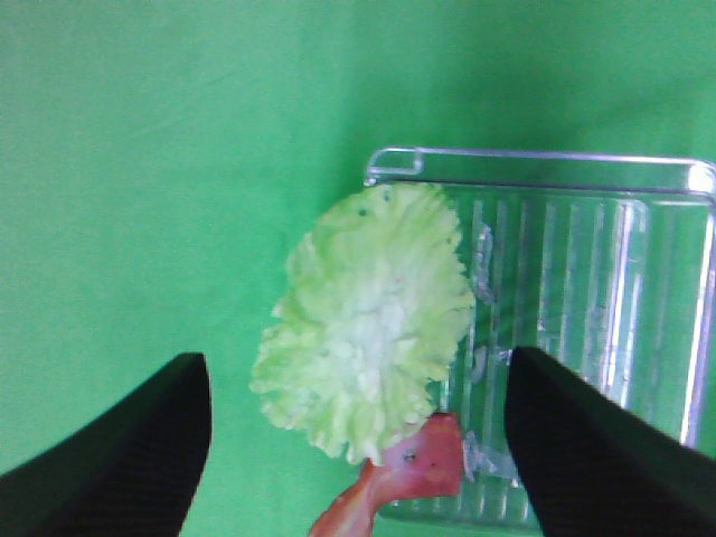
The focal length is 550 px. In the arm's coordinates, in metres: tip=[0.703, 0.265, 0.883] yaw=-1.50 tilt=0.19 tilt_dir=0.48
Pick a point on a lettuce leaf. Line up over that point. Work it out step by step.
Lettuce leaf: at (374, 312)
Spot straight below the gripper: (369, 282)
Gap right in the image ≈ 0.002 m
Gap up in the image ≈ -0.014 m
Image right, in the arm's axes = (cos(yaw), sin(yaw)) = (cos(-1.50), sin(-1.50)) = (0.071, -0.997)
Image up, in the arm's axes = (-sin(yaw), cos(yaw)) = (0.997, 0.071)
Move = gap right × image right + gap up × image up = 0.002 × (0.071, -0.997) + (-0.014) × (0.997, 0.071) = (-0.014, -0.003) m
New position = tip + move = (0.703, 0.265) + (-0.014, -0.003) = (0.689, 0.262) m
Length of the move = √((-0.014)² + (-0.003)²) = 0.014 m
Already lined up (within 0.02 m)? 0.014 < 0.02, so yes
